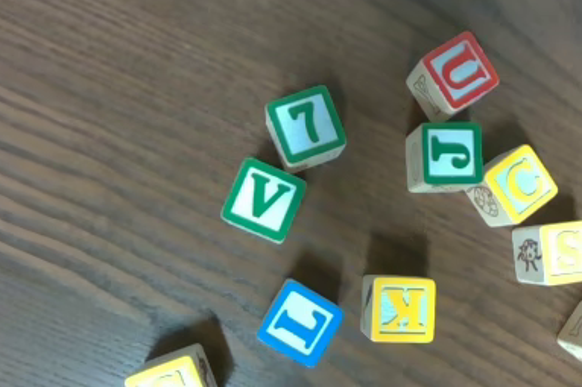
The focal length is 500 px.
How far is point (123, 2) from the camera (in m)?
0.24
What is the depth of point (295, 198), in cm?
22.3
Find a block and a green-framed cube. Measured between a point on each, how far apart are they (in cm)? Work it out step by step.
Block: pixel (453, 78), depth ≈ 23.6 cm
Green-framed cube: pixel (265, 199), depth ≈ 22.1 cm
Gap in the image plane ≈ 10.6 cm
Depth gap = 23.6 − 22.1 = 1.5 cm
Total distance = √(gap in the image plane² + depth gap²) = √(10.6² + 1.5²) = 10.7 cm
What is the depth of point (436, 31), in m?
0.27
